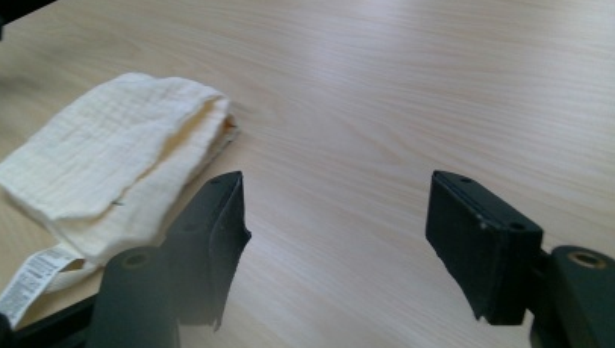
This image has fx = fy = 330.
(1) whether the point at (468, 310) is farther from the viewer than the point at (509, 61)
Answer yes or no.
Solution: No
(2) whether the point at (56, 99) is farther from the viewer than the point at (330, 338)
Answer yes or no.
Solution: Yes
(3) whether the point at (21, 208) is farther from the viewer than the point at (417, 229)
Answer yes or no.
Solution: Yes
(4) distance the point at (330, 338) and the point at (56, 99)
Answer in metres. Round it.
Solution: 0.35 m
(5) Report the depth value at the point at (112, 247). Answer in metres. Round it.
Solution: 0.19 m
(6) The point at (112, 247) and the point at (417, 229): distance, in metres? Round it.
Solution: 0.18 m
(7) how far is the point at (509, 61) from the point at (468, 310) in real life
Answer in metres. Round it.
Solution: 0.22 m
